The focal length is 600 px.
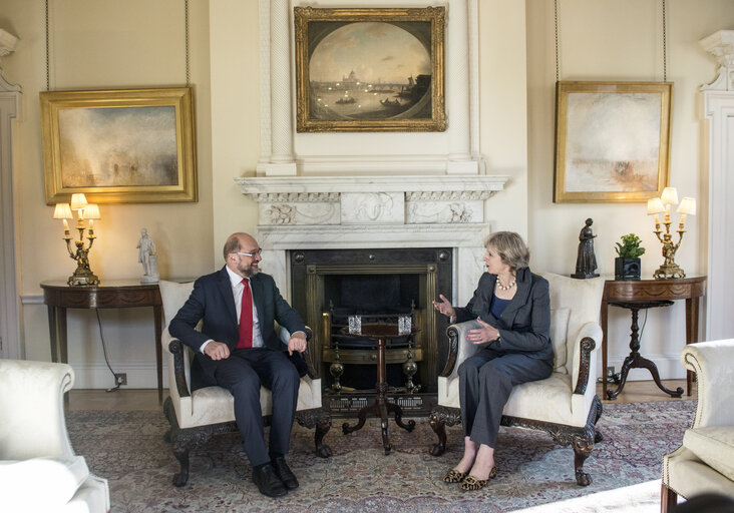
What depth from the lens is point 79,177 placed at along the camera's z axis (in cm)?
493

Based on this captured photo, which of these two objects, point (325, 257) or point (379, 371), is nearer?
point (379, 371)

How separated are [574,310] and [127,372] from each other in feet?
12.0

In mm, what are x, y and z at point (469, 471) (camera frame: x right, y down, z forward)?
(532, 1113, 3104)

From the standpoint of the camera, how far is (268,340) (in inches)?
140

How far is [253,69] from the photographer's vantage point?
4.50 m

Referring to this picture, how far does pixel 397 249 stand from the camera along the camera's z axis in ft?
15.0

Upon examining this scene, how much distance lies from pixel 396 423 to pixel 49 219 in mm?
3343

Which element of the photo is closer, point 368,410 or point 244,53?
point 368,410

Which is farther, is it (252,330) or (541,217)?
(541,217)

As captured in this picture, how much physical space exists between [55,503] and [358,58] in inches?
143

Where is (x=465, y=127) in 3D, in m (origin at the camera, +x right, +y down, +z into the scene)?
(0.75, -0.98, 4.54)

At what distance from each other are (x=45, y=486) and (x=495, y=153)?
367 cm

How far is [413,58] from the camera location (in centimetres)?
458

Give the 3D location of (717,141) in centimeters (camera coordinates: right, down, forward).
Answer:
(294, -96, 503)

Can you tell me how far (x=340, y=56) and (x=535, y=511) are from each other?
339cm

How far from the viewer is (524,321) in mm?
3340

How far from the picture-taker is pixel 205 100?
16.3 ft

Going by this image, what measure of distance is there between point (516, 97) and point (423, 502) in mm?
3056

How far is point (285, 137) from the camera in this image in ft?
14.7

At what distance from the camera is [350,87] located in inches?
180
